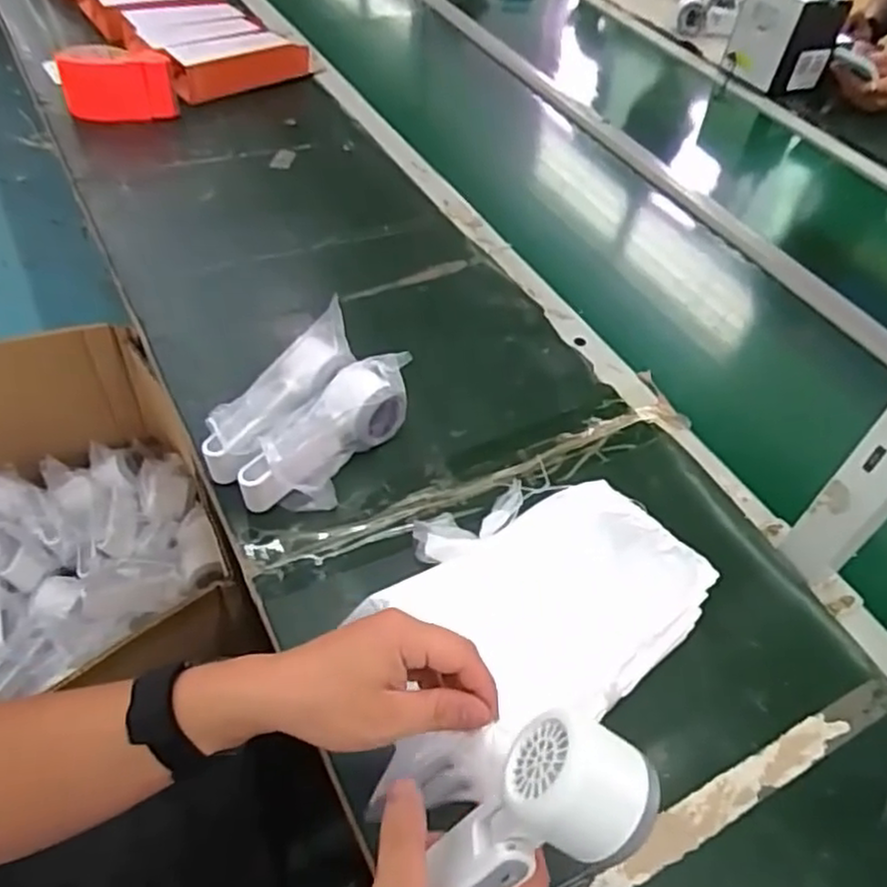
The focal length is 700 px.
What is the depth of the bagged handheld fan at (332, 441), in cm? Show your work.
Edges: (401, 353), (261, 513)
Actual size: about 18.7 cm
Apparent size = sqrt((401 - 261)^2 + (513 - 353)^2) = 213 px
Distance = focal length * actual size / apparent size = 700 * 18.7 / 213 = 61.5 cm
